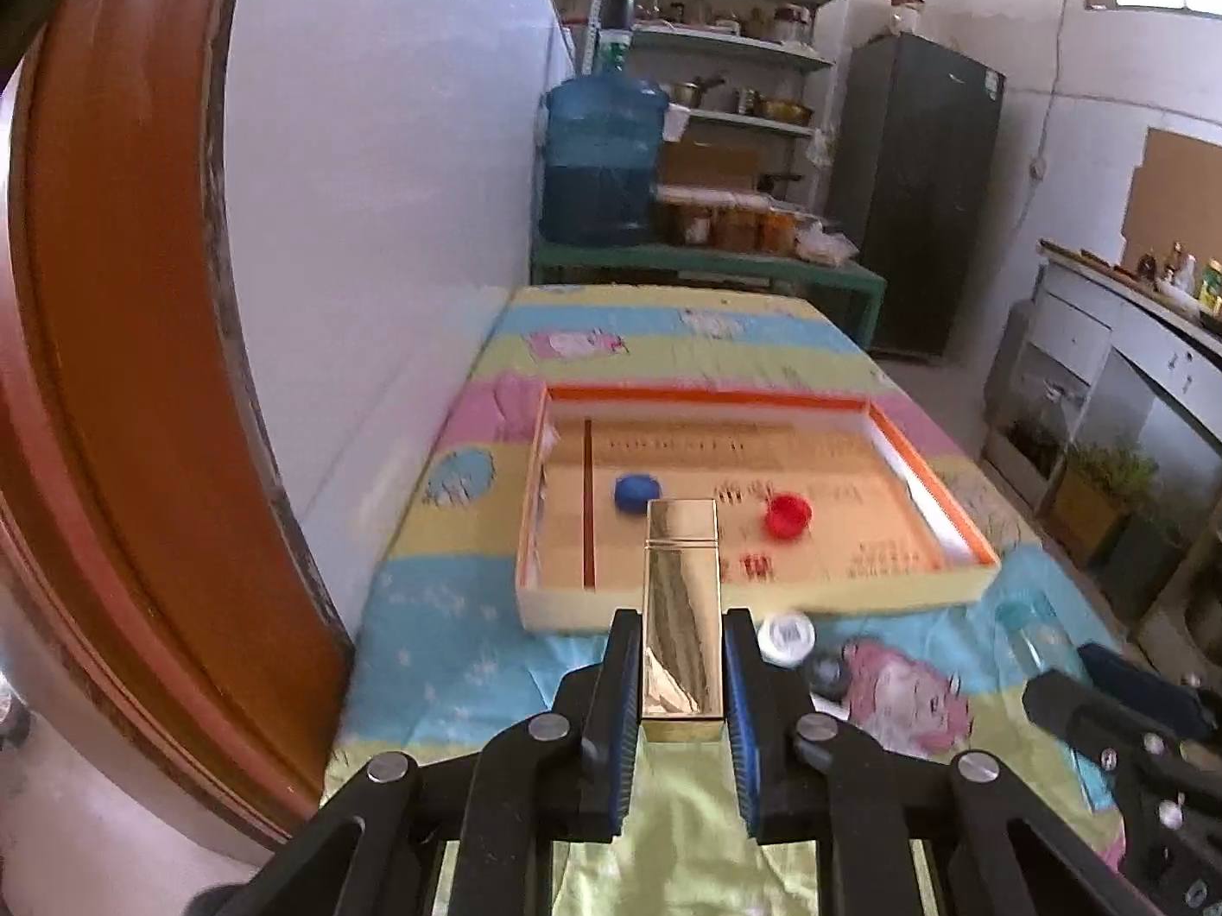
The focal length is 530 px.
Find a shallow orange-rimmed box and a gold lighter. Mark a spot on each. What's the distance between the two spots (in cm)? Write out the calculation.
Shallow orange-rimmed box: at (889, 540), depth ≈ 36.3 cm
Gold lighter: at (683, 697), depth ≈ 10.9 cm
Difference across the image ≈ 14.9 cm
Depth difference = 36.3 - 10.9 = 25.4 cm
Straight-line distance = √(difference across the image² + depth difference²) = √(14.9² + 25.4²) = 29.4 cm
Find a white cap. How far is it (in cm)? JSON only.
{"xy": [784, 634], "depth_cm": 27.3}
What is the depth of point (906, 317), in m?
2.165
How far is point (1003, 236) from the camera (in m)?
1.903
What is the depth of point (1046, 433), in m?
1.406
